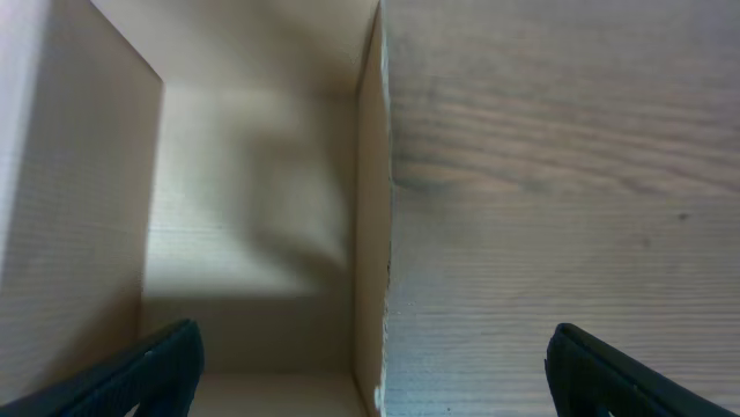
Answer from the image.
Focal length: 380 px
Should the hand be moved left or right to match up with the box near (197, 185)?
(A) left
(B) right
A
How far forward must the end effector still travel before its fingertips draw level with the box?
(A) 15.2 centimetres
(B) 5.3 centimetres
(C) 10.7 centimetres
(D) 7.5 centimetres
A
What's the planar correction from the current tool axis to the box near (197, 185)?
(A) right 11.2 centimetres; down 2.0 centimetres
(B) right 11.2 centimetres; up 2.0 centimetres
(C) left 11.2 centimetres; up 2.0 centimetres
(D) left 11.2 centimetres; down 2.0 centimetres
D
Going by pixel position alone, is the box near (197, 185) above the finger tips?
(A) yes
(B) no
A
